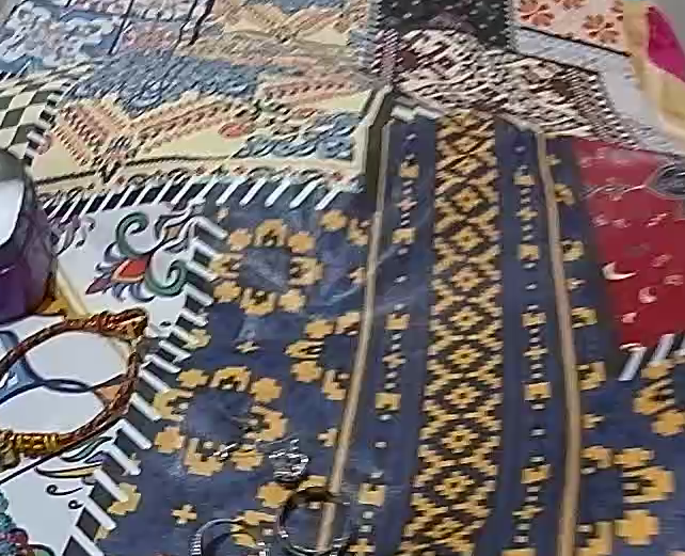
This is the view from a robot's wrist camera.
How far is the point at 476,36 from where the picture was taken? 62.1 centimetres
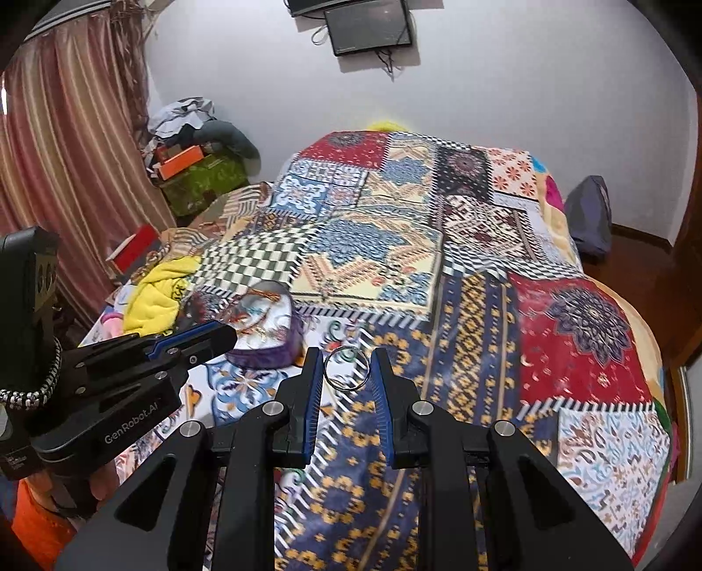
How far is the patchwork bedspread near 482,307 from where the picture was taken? 23.8 centimetres
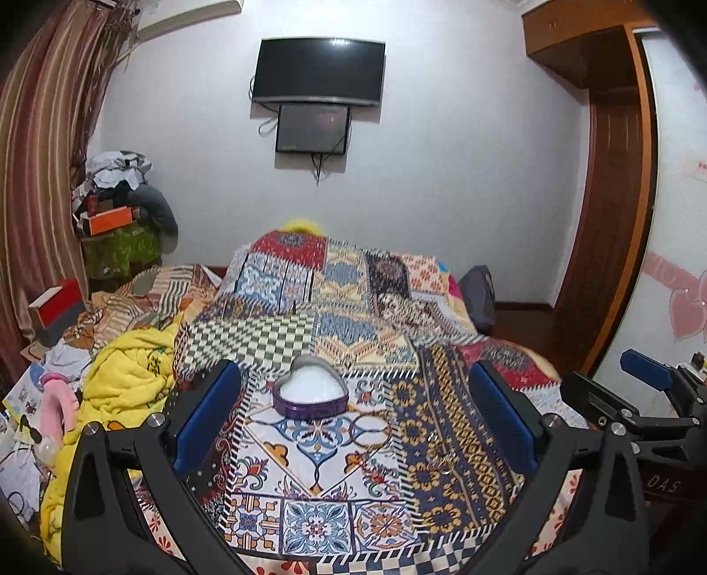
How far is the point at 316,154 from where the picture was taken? 137.6 centimetres
